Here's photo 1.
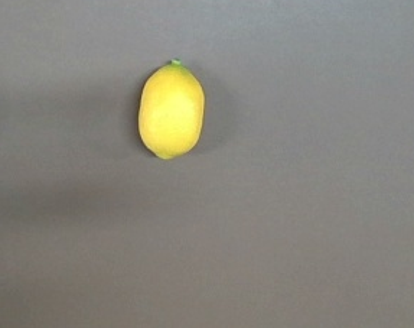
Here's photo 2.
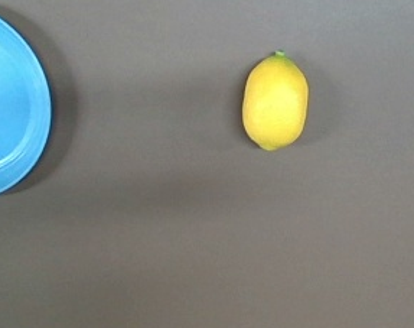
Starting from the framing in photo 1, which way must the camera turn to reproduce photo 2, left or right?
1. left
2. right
1. left

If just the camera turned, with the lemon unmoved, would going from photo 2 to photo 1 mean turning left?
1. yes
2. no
2. no

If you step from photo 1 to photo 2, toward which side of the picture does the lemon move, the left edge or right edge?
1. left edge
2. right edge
2. right edge

